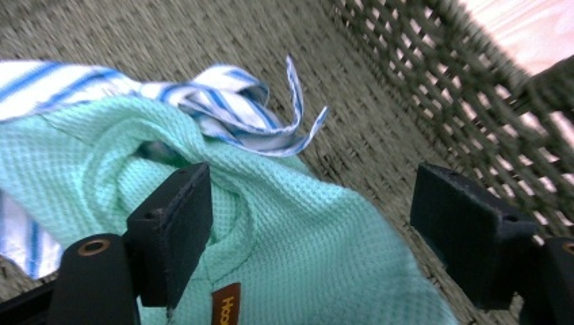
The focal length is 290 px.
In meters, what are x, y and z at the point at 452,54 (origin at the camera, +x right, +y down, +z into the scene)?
(0.068, -0.044, 0.119)

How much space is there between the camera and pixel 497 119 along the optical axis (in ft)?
0.388

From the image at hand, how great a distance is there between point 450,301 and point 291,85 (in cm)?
14.2

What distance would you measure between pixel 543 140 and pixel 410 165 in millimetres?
63

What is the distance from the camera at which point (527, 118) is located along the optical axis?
0.347 ft

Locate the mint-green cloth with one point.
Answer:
[305,229]

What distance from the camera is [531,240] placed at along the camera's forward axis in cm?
6.4

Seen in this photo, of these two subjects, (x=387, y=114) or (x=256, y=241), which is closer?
(x=256, y=241)

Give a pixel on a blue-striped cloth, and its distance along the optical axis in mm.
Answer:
(230, 107), 144 mm

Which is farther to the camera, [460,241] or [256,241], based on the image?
[256,241]

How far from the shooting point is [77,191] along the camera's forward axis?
0.408 feet

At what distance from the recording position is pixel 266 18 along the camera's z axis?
0.182 metres

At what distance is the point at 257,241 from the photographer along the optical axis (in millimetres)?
141

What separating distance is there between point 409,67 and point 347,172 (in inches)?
2.45

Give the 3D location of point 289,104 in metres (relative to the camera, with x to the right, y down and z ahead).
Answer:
(0.001, -0.033, 0.170)

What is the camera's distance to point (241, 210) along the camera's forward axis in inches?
5.80

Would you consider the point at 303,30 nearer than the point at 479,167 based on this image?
No

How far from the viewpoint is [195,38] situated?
179mm

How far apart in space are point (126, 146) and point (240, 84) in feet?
0.203
